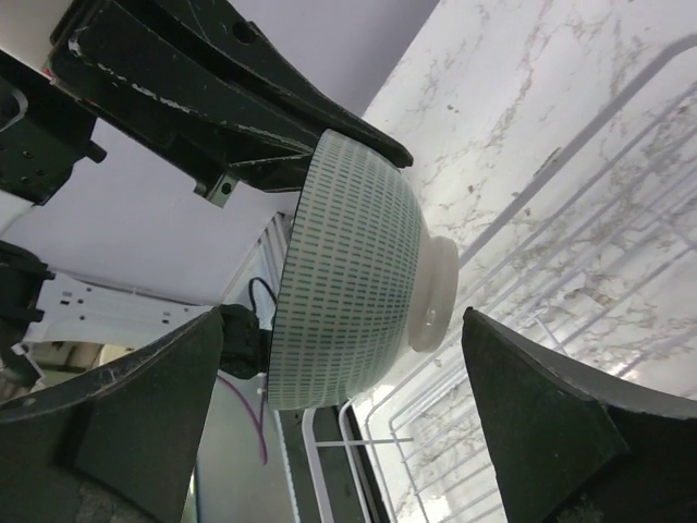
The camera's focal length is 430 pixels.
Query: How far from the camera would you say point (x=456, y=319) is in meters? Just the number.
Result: 0.43
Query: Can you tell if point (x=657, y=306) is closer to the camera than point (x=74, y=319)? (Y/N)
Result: Y.
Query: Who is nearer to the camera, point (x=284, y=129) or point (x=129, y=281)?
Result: point (x=284, y=129)
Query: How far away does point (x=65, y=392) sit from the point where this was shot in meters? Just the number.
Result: 0.08
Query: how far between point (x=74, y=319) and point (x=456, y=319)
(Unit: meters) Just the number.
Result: 0.40
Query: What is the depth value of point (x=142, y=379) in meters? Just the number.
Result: 0.09
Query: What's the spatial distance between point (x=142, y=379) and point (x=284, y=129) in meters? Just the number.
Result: 0.11
